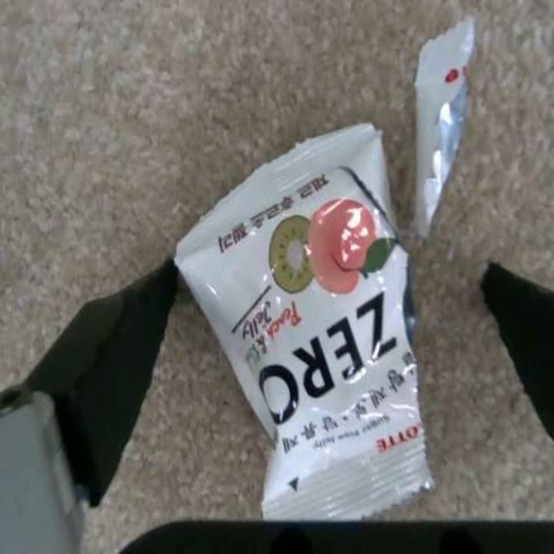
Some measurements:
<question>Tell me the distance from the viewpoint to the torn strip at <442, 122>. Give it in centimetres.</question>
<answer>11 centimetres</answer>
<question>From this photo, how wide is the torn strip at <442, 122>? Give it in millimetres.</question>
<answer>13 millimetres</answer>
